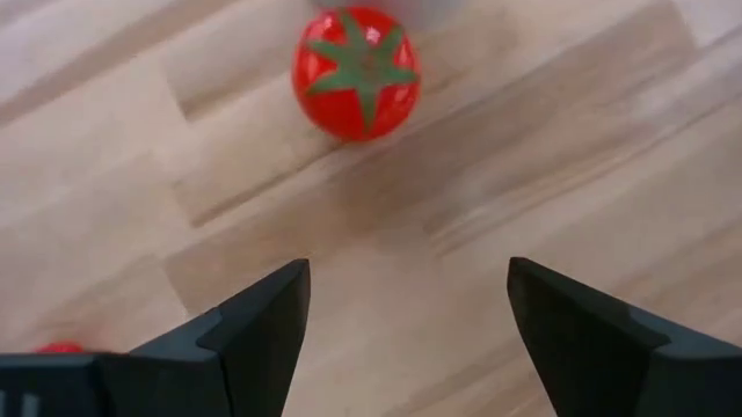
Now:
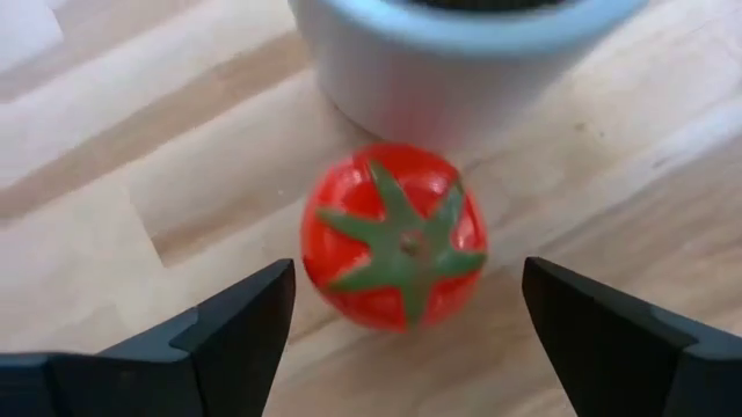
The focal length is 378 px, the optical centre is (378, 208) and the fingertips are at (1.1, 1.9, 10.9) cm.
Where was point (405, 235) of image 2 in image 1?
[362, 57]
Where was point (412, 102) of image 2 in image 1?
out of view
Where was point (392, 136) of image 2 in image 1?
[356, 5]
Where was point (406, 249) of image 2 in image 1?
[362, 65]
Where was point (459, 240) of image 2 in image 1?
[399, 61]
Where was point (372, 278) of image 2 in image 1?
[339, 84]
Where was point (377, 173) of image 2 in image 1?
[343, 18]
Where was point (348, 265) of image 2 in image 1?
[322, 75]
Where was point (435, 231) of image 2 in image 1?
[382, 55]
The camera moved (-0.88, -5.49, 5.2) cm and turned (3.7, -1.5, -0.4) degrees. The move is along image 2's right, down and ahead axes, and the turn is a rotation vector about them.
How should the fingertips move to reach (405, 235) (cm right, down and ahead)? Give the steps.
Match in image 1: (362, 57)
Lens distortion: small
Corrected for the turn = (362, 57) rotated by (-3.7, 1.5, 0.4) degrees = (373, 85)
Parallax in y = 85 - 235 = -150 px
Pixels from centre = 85 - 208 = -123 px
Depth = (focal length * move down - pixels from centre * move ahead) / parallax = (378 * (-5.49) - (-123) * 5.2) / (-150) = (-2075.22 - (-639.6)) / (-150) = -1435.62 / (-150) = 9.6 cm
Right of the camera = (x - centre x) * depth / focal length = (405 - 378) * 9.6 / 378 = 0.7 cm
Down from the camera = (y - centre y) * depth / focal length = (235 - 208) * 9.6 / 378 = 0.7 cm
Offset = (right, down, depth) - fingertips = (0.7, 0.7, 9.6) - (1.1, 1.9, 10.9) = (-0.4, -1.2, -1.3) cm
Is that point where the fingertips would close? maybe
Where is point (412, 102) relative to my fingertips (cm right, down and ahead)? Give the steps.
Match in image 1: out of view, so can't triangulate
Depth ≈ 9.6 cm
Right of the camera = (x - centre x) * depth / focal length = (412 - 378) * 9.6 / 378 = 0.9 cm
Down from the camera = (y - centre y) * depth / focal length = (102 - 208) * 9.6 / 378 = -2.7 cm
Offset = (right, down, depth) - fingertips = (0.9, -2.7, 9.6) - (1.1, 1.9, 10.9) = (-0.2, -4.6, -1.3) cm
Is that point where the fingertips would close? no
